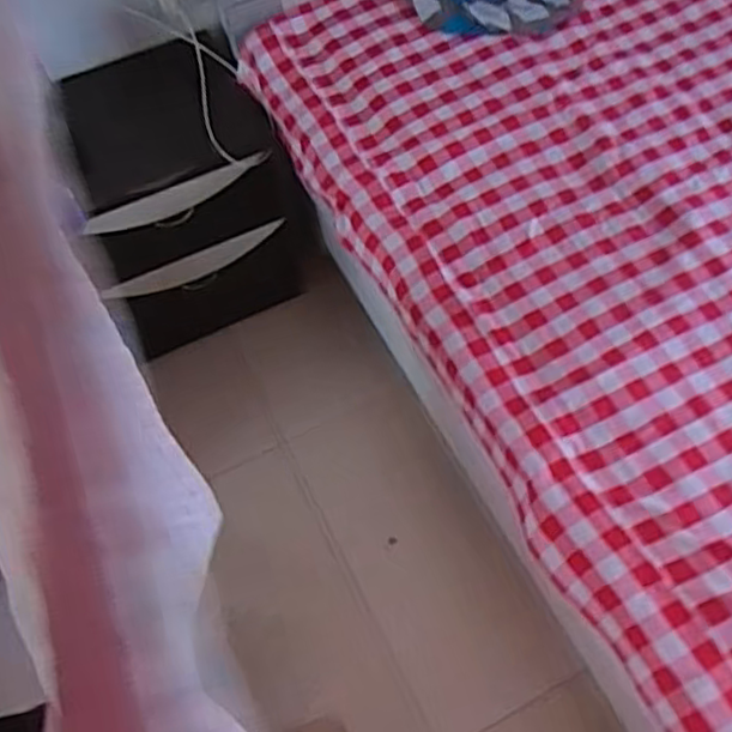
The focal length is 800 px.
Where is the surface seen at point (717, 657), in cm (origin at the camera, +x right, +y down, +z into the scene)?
(35.0, 28.9, 78.3)

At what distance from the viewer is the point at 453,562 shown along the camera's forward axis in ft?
4.396

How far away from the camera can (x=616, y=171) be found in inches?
44.02

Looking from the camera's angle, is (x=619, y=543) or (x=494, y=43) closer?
(x=619, y=543)

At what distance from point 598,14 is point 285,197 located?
59.1 centimetres

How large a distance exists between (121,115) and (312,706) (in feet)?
3.291

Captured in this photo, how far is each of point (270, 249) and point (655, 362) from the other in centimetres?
78.3

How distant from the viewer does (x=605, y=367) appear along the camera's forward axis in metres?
0.957

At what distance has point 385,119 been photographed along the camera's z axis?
1.222 m

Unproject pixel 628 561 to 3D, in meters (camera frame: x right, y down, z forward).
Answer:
(0.283, 0.210, 0.853)

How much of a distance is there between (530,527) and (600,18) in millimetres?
842

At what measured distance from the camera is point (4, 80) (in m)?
1.286

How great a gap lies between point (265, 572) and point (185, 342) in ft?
1.696

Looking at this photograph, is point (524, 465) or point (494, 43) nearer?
point (524, 465)

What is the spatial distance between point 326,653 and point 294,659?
5.3 cm

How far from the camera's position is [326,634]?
1.328 metres

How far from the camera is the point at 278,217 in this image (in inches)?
55.50

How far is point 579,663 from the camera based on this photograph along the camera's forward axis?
1189mm

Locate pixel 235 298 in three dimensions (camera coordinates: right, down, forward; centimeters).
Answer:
(-25.3, -13.2, 159.4)

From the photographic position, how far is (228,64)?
1321mm

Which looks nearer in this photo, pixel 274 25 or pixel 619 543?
pixel 619 543

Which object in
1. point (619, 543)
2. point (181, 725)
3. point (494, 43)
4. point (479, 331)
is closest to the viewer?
point (181, 725)

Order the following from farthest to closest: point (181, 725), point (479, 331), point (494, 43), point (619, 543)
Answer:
point (494, 43) → point (479, 331) → point (619, 543) → point (181, 725)
